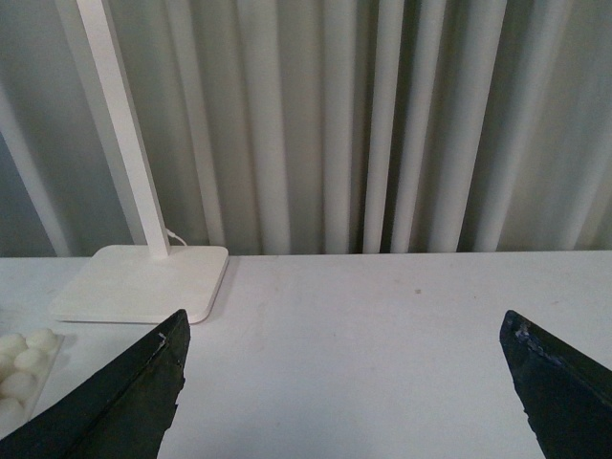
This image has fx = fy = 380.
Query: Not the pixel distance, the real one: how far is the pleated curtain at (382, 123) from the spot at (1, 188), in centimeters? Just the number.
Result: 62.1
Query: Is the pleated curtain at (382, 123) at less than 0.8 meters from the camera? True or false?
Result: true
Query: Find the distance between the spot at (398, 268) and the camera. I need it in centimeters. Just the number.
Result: 56.9
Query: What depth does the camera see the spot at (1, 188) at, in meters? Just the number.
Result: 0.622
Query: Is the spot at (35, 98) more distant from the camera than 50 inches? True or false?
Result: false
